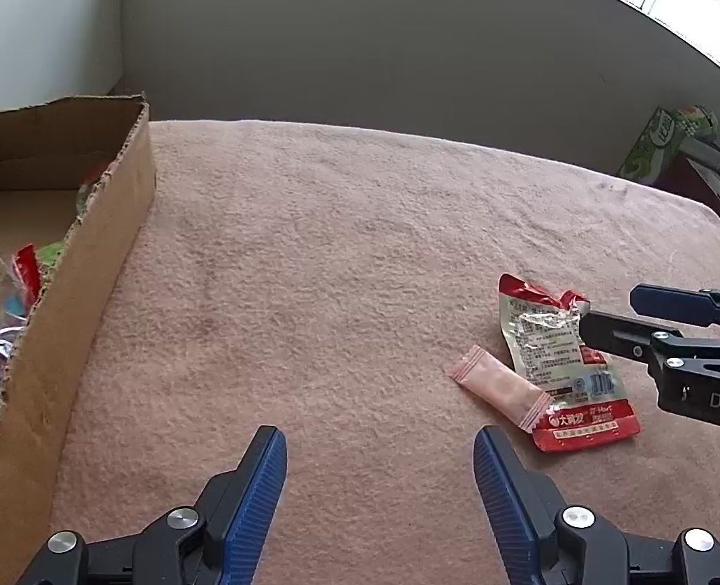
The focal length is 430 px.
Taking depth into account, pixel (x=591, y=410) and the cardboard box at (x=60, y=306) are 0.25 metres apart.
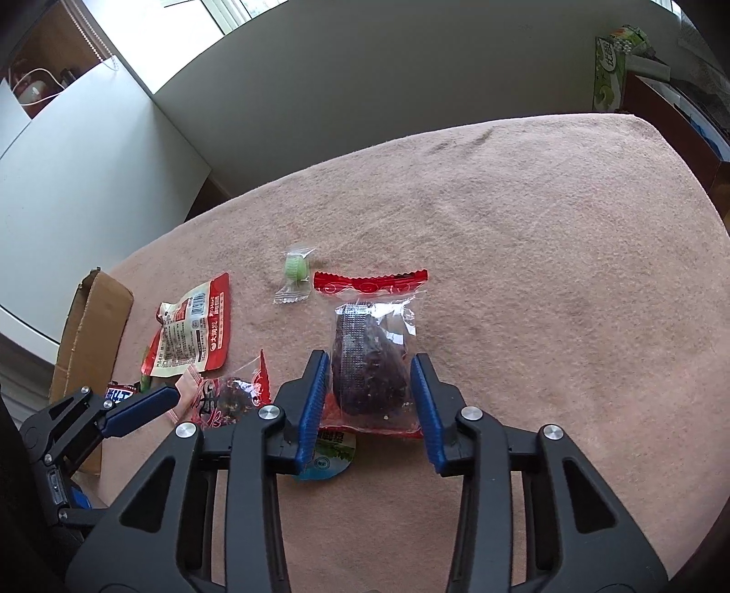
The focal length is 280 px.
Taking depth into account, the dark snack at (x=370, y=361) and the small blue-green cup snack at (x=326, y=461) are 0.06 metres apart.
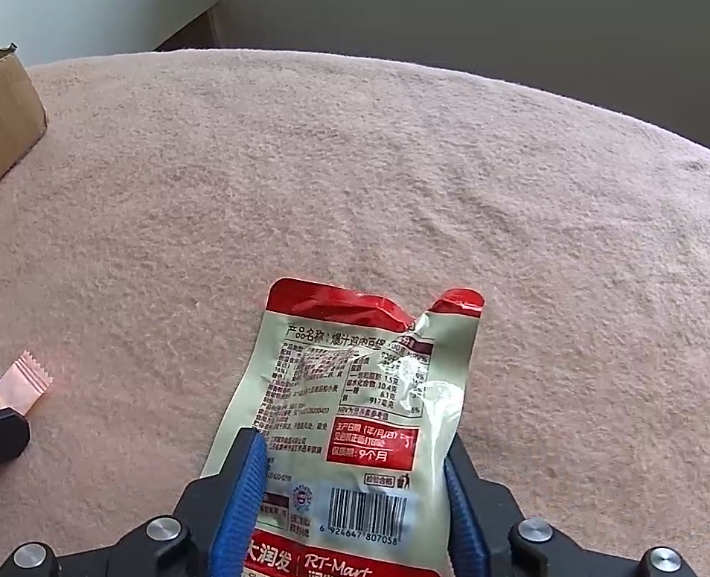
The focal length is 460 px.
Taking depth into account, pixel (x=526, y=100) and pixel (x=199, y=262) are 0.18 metres apart.
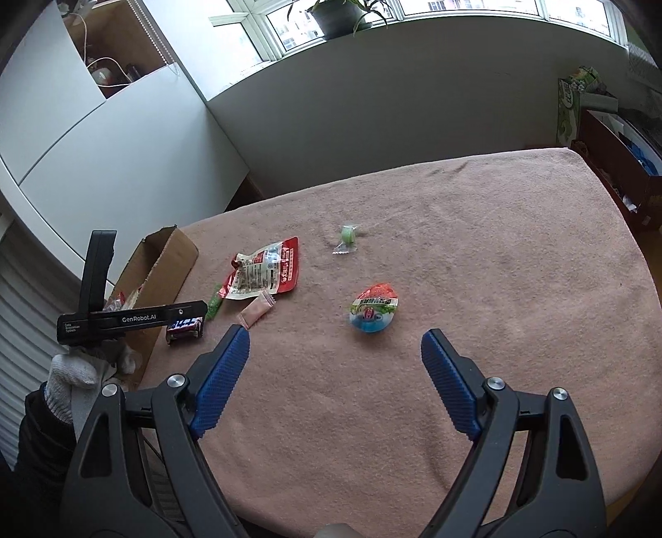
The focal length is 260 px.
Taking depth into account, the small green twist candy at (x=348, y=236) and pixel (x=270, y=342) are 0.14 metres apart.
